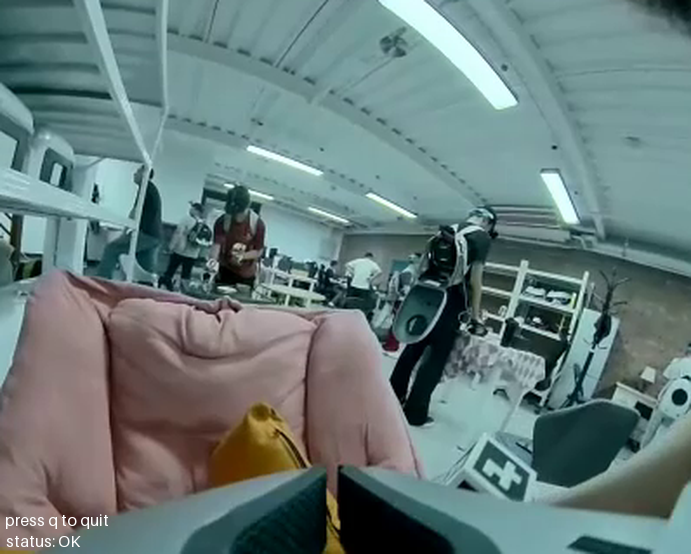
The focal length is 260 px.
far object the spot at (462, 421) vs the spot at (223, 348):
The spot at (462, 421)
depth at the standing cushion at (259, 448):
10.6 inches
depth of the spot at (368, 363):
19.4 inches
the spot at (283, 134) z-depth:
153.1 inches
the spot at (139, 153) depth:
49.7 inches
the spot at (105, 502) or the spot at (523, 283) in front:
The spot at (105, 502)
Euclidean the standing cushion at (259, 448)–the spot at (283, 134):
174.6 inches
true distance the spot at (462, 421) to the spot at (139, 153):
120.8 inches
